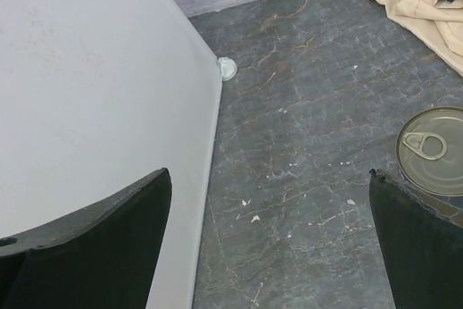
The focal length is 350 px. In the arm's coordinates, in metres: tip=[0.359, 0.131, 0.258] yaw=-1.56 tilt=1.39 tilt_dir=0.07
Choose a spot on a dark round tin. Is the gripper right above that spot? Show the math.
Dark round tin: at (448, 148)
Where the gripper would land: (349, 264)
Gap right in the picture ≈ 0.099 m
Gap up in the picture ≈ 0.065 m
Picture right, in the arm's axes = (cos(yaw), sin(yaw)) = (cos(-1.56), sin(-1.56)) = (0.011, -1.000)
Picture up, in the arm's axes = (-sin(yaw), cos(yaw)) = (1.000, 0.011)
Move = gap right × picture right + gap up × picture up = 0.099 × (0.011, -1.000) + 0.065 × (1.000, 0.011) = (0.066, -0.098) m
Goal = tip + move = (0.359, 0.131) + (0.066, -0.098) = (0.425, 0.033) m
Distance to move = √(0.066² + (-0.098)²) = 0.118 m
Lined up (within 0.02 m)? 0.118 ≥ 0.02, so no
